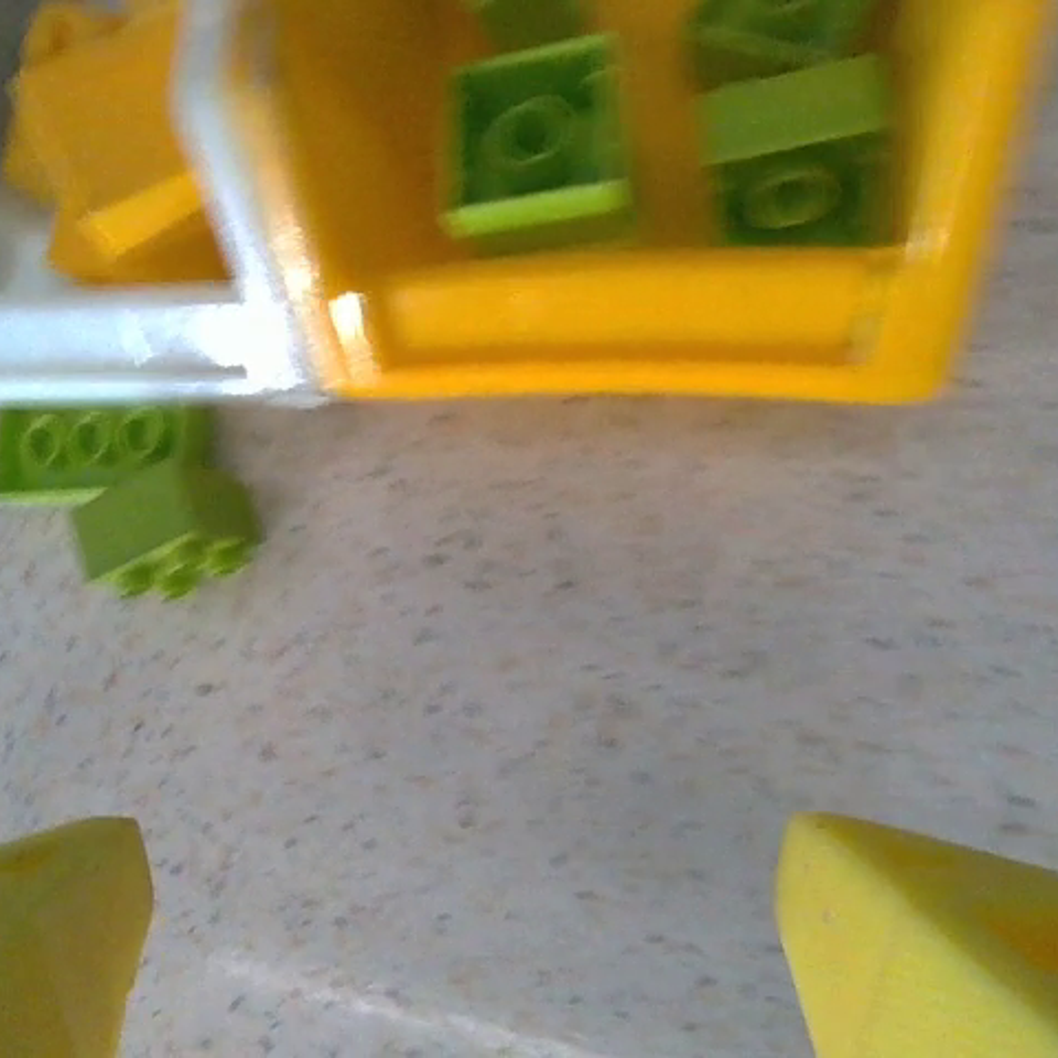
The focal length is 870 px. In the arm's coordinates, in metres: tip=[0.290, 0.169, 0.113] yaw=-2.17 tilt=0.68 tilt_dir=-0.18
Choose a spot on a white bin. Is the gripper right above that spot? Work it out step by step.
White bin: pixel (69, 344)
Where the gripper would land: (606, 762)
Gap right in the image: about -0.113 m
Gap up in the image: about 0.097 m
Image right, in the arm's axes = (cos(yaw), sin(yaw)) = (cos(-2.17), sin(-2.17)) = (-0.564, -0.826)
Image up, in the arm's axes = (-sin(yaw), cos(yaw)) = (0.826, -0.564)
Move = gap right * image right + gap up * image up = -0.113 * (-0.564, -0.826) + 0.097 * (0.826, -0.564) = (0.144, 0.039) m
New position = tip + move = (0.290, 0.169) + (0.144, 0.039) = (0.434, 0.208) m
Distance to move = sqrt(0.144^2 + 0.039^2) = 0.149 m
Lined up (within 0.02 m)? 0.149 >= 0.02, so no
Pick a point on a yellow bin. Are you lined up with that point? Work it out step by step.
Yellow bin: pixel (620, 320)
Where the gripper would land: (606, 762)
Gap right in the image: about 0.013 m
Gap up in the image: about 0.083 m
Image right, in the arm's axes = (cos(yaw), sin(yaw)) = (cos(-2.17), sin(-2.17)) = (-0.564, -0.826)
Image up, in the arm's axes = (-sin(yaw), cos(yaw)) = (0.826, -0.564)
Move = gap right * image right + gap up * image up = 0.013 * (-0.564, -0.826) + 0.083 * (0.826, -0.564) = (0.061, -0.058) m
New position = tip + move = (0.290, 0.169) + (0.061, -0.058) = (0.351, 0.111) m
Distance to move = sqrt(0.061^2 + (-0.058)^2) = 0.084 m
Lined up (within 0.02 m)? 0.084 >= 0.02, so no
